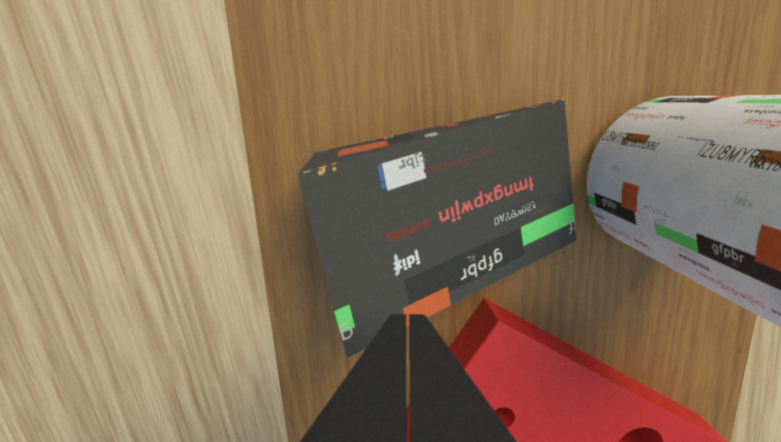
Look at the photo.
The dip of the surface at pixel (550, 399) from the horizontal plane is 0 degrees.
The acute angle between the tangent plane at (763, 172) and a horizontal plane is 90 degrees.
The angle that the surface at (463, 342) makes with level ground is 90 degrees.
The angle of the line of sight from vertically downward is 16 degrees.
